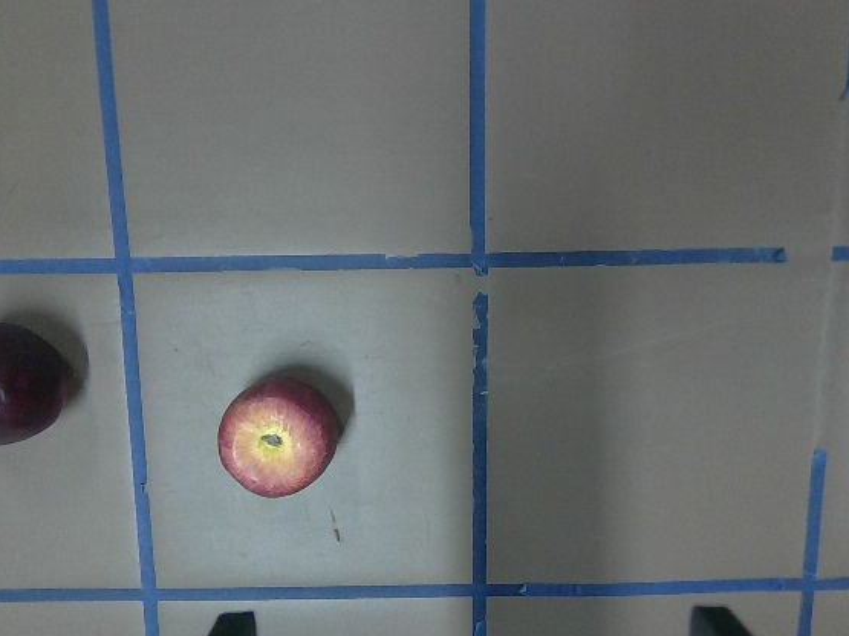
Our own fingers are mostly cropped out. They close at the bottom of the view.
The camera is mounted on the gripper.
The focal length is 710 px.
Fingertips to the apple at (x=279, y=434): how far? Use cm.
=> 29.0 cm.
